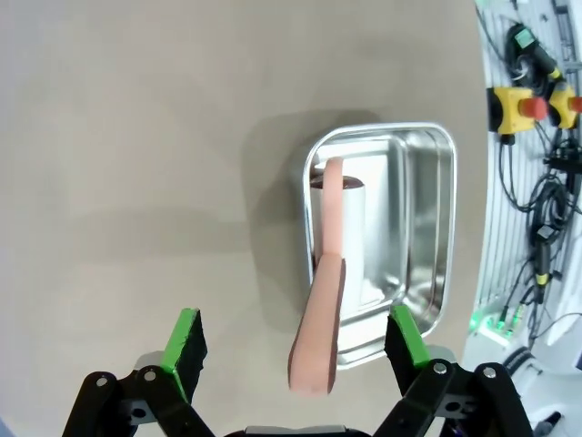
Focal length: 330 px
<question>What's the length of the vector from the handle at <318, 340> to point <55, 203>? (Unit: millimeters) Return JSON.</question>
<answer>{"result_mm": 203}</answer>
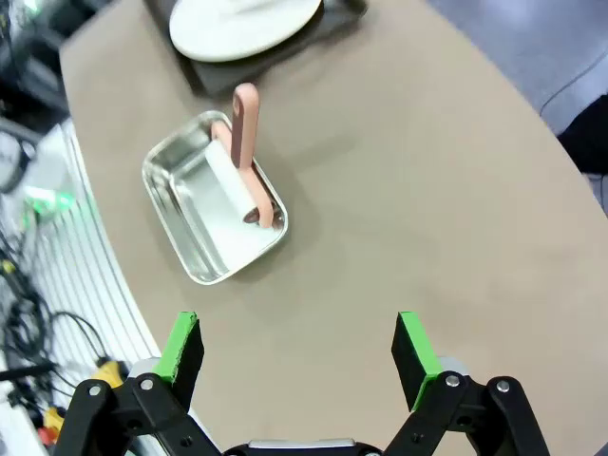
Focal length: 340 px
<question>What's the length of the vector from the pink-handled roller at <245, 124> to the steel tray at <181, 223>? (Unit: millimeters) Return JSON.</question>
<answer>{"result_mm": 177}</answer>
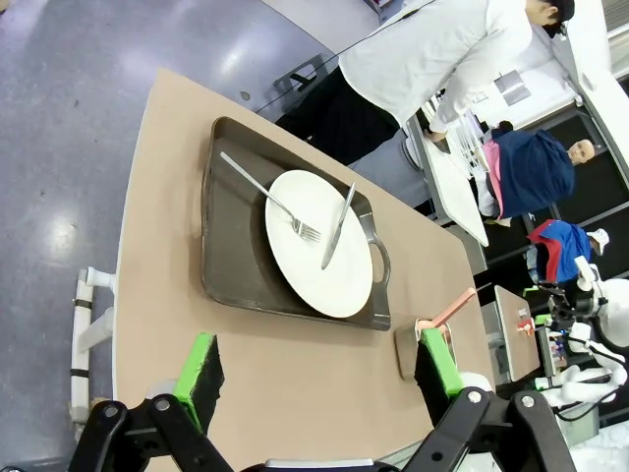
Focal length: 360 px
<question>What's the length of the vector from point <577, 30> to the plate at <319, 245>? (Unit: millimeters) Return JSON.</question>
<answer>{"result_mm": 4511}</answer>
